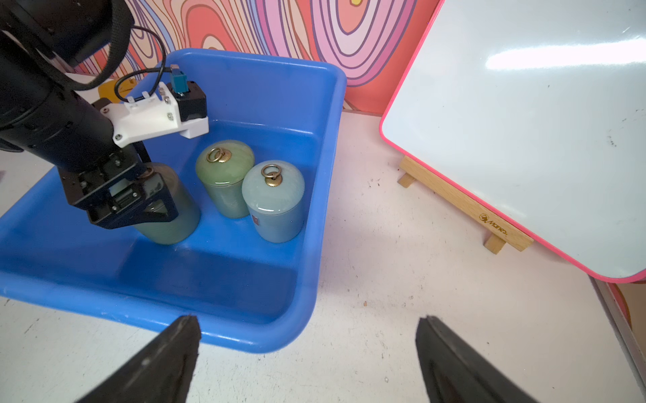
Query: How much depth separates the spot at pixel (x=168, y=331) from the spot at pixel (x=262, y=19)? Use a full sentence.
Result: The distance from the camera to the spot at pixel (x=262, y=19) exceeds that to the spot at pixel (x=168, y=331) by 0.364 metres.
Query: What distance is the basket at (x=227, y=331) from the camera at? Use a full sentence.
Result: The basket at (x=227, y=331) appears at a camera distance of 0.173 metres.
Query: When you look at this picture and think about how far things are from the camera, which would you say is nearer, the spot at pixel (x=320, y=36) or the spot at pixel (x=367, y=246)? Use a full sentence.
Result: Between the spot at pixel (x=367, y=246) and the spot at pixel (x=320, y=36), the nearer to the camera turns out to be the spot at pixel (x=367, y=246).
Query: Let me know the depth of the spot at pixel (x=408, y=233). Use a full sentence.
Result: In camera coordinates, the spot at pixel (x=408, y=233) has a depth of 0.359 metres.
Query: The spot at pixel (x=287, y=208) is how far from the camera? Use a full sentence.
Result: In camera coordinates, the spot at pixel (x=287, y=208) has a depth of 0.276 metres.
Query: Find the distance between the spot at pixel (x=194, y=323) and the camera. Use a full sentence.
Result: In camera coordinates, the spot at pixel (x=194, y=323) has a depth of 0.099 metres.
